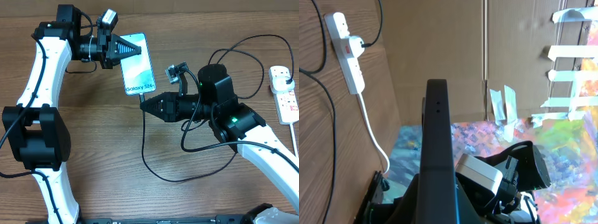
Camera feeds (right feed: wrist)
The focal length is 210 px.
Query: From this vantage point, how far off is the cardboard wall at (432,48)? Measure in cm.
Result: Approximately 88.3 cm
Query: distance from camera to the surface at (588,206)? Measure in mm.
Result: Approximately 1313 mm
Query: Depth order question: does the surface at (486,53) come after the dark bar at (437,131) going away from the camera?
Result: Yes
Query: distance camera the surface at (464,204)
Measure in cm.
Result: Approximately 6.6 cm
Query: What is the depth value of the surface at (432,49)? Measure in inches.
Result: Approximately 34.8 in
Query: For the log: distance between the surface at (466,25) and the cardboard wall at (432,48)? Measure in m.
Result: Approximately 0.166 m
